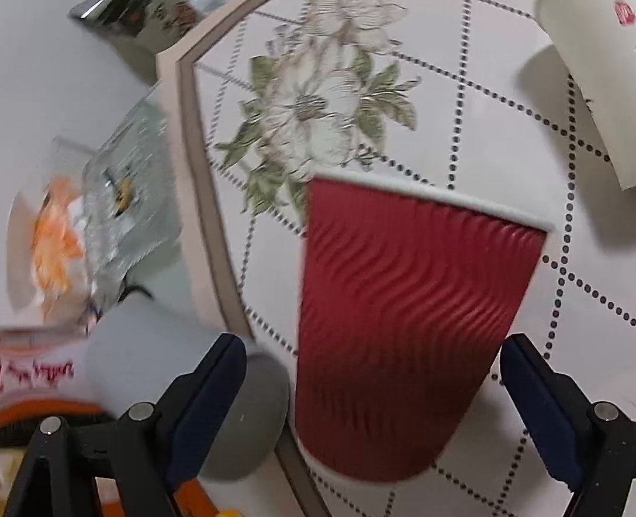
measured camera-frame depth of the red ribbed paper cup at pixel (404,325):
10.6 cm
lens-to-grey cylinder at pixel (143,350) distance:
16.9 cm
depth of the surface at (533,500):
13.7 cm
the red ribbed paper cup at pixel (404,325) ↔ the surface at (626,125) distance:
11.1 cm
